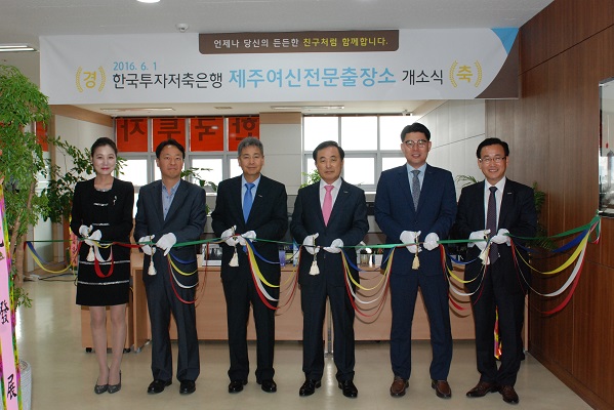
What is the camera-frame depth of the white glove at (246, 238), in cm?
400.9
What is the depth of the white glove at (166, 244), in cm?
396.9
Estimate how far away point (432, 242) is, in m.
3.767
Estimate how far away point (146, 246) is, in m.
3.825
